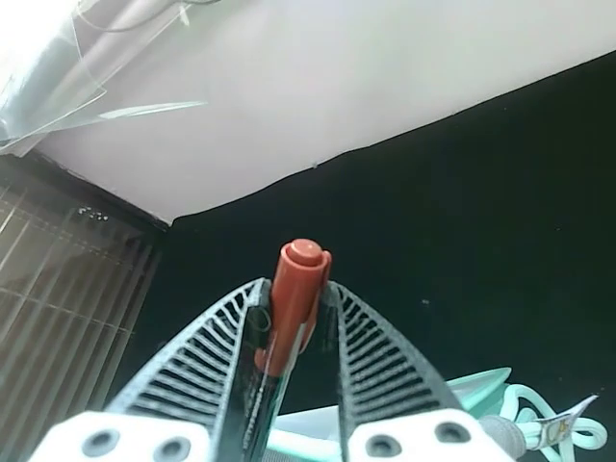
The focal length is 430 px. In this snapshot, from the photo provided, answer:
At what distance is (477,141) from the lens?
0.408m

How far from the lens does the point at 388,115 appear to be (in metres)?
0.450

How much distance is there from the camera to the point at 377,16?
347 mm

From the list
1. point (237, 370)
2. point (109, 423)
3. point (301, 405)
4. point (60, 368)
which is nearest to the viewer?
point (109, 423)

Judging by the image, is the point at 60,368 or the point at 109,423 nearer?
the point at 109,423

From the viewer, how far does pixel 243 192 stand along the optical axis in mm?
627

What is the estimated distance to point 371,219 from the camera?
456 millimetres

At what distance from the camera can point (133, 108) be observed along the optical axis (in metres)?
0.458

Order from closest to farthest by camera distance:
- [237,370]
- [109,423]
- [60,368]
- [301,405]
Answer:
[109,423] → [237,370] → [301,405] → [60,368]

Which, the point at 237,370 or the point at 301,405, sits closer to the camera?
the point at 237,370

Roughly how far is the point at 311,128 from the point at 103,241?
0.411 metres

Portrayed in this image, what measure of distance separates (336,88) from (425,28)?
10.1cm

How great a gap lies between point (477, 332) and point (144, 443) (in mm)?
304

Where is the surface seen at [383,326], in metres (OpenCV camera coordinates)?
(0.016, 0.024, 0.111)

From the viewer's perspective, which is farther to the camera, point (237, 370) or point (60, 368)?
point (60, 368)

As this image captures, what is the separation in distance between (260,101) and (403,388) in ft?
1.318

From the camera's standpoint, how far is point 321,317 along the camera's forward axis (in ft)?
0.408

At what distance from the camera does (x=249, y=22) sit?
36.0 centimetres

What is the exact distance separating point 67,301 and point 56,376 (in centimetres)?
10.4

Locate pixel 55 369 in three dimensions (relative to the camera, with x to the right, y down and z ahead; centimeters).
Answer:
(-36.2, 18.9, 59.8)

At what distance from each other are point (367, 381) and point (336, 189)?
0.427 m

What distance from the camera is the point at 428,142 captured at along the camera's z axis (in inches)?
17.61

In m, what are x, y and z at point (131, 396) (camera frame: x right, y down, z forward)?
(-0.037, 0.033, 0.087)
